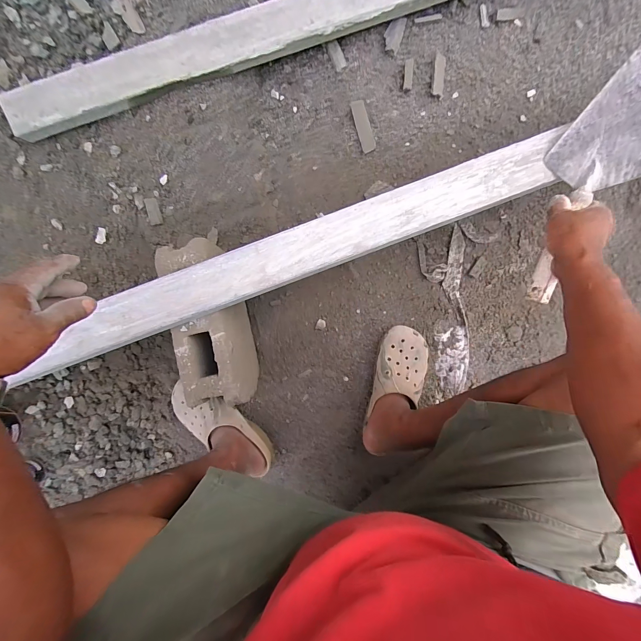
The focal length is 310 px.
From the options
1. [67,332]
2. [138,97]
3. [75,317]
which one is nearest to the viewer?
[75,317]

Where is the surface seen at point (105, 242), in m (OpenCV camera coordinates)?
(-0.511, -0.185, 0.735)

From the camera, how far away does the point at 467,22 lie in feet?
2.261

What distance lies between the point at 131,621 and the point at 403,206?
0.597 metres

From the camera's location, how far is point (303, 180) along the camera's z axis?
71.4 centimetres

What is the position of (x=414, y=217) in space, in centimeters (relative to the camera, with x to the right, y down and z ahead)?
(15.0, -16.6, 49.6)

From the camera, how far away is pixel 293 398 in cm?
72.6

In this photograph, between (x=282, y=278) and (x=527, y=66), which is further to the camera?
(x=527, y=66)

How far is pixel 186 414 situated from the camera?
0.702 metres

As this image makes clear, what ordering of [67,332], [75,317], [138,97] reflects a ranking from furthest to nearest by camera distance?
[138,97] > [67,332] > [75,317]

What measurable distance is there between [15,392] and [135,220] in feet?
1.597

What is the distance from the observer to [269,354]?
2.364 feet

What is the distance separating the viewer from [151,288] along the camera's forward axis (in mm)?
512

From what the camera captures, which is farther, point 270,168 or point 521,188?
point 270,168

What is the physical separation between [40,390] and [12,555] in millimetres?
654

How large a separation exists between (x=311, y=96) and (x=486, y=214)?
1.566 ft

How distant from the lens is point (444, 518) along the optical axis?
1.321 ft

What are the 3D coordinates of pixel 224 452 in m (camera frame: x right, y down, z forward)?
(-0.191, 0.262, 0.616)

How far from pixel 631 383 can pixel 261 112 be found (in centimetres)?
80.4

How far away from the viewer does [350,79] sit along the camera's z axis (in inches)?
27.31

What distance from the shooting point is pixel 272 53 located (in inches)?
25.13

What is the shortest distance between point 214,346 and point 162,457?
40.6 centimetres
